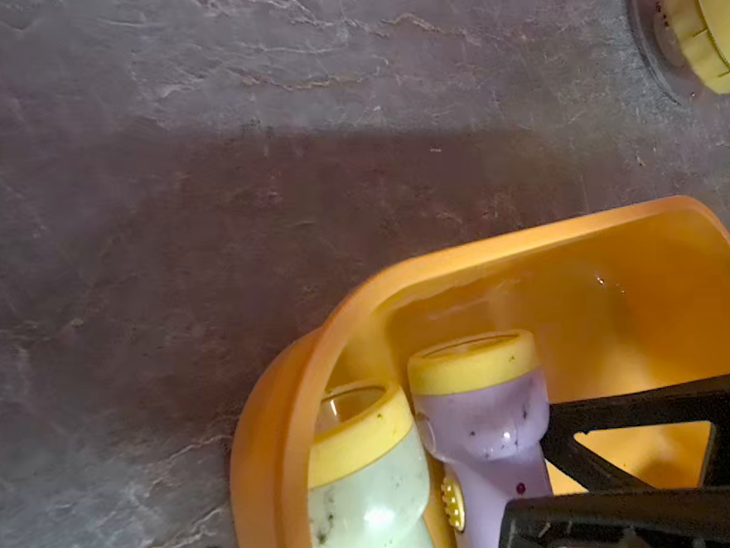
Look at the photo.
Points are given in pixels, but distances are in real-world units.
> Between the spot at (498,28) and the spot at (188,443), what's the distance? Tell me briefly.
Straight line: 23.5 cm.
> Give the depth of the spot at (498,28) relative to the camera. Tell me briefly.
It's 28.3 cm away.
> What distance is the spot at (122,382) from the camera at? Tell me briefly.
16.1 cm from the camera.
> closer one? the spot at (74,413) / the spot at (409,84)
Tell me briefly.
The closer one is the spot at (74,413).
